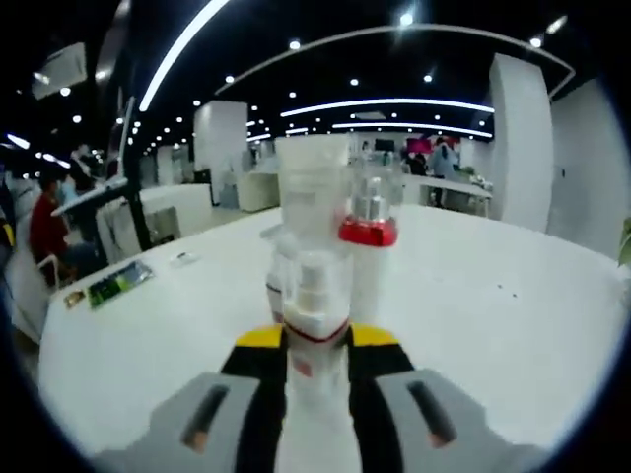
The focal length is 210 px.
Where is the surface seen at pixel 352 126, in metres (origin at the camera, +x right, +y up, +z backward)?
(0.989, 3.019, -5.150)

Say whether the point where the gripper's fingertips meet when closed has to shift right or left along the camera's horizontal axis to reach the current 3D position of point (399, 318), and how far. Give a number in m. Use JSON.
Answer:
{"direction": "right", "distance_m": 0.085}

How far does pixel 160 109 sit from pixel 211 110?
58.13 inches

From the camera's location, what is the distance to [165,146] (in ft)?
13.136

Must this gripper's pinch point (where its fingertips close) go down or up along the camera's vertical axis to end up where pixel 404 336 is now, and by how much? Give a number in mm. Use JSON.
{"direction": "down", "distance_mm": 52}

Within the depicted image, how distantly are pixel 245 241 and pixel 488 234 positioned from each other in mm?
676

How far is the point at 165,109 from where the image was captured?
10.565ft

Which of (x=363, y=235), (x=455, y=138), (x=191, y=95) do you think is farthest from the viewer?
(x=455, y=138)

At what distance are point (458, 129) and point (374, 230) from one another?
245.70 inches

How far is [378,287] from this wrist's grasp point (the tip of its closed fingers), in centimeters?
3.5

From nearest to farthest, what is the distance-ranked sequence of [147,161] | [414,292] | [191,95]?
[414,292], [191,95], [147,161]

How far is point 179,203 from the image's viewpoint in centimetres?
154.2

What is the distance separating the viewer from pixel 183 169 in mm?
4538

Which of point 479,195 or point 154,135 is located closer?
point 479,195

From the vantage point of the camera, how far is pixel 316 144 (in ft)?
0.415

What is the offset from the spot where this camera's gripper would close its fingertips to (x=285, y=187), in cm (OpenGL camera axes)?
(-3.4, 8.9, -1.7)

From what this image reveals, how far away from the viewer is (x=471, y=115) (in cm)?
361.1

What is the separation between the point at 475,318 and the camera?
18.5cm

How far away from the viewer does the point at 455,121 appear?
4116mm

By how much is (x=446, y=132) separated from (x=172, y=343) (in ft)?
20.683

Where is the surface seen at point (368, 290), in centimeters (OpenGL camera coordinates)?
(3.3, -3.6, -12.8)

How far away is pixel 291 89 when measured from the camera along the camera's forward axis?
3.807m

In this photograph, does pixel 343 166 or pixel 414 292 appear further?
pixel 414 292

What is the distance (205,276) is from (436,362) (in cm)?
34.2

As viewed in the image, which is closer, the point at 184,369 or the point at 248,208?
the point at 184,369

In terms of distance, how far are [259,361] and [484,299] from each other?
0.306 meters

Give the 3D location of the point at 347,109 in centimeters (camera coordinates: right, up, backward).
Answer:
(84.6, 346.3, -493.5)
